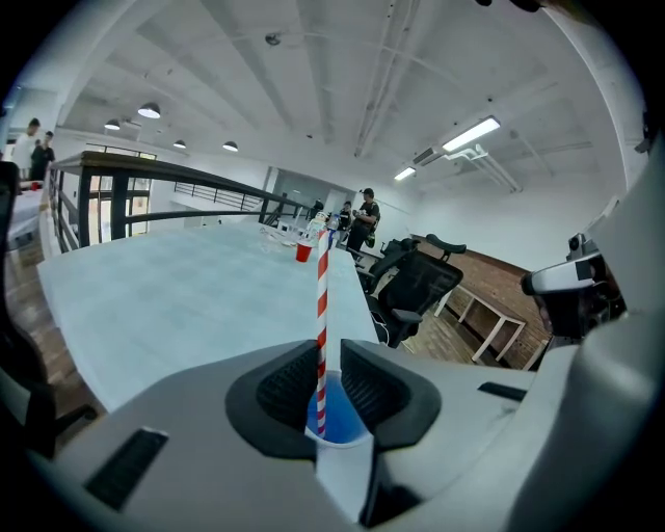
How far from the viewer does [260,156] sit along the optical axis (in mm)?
4789

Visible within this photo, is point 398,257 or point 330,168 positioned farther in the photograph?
point 330,168

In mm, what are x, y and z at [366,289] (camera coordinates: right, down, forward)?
(321, 253, 1490)

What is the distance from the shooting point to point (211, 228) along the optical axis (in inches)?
26.95

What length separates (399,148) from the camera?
371.0cm

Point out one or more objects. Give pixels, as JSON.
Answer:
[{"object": "blue cup", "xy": [335, 420]}, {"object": "straw", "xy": [320, 312]}]

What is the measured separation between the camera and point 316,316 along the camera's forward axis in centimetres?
36.2

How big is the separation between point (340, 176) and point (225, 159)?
4507 mm

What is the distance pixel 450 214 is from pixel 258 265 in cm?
515.1

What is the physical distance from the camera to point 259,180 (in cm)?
514.9

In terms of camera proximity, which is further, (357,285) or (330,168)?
(330,168)

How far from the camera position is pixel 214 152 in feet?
14.730

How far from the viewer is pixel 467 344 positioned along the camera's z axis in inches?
82.38

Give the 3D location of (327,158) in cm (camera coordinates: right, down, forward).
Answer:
(-18.5, -370.4, 494.4)

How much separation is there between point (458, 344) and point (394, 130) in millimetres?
4782

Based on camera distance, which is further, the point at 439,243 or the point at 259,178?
the point at 259,178

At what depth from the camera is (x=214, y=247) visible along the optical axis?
1.640ft

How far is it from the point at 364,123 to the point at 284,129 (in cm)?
315.3
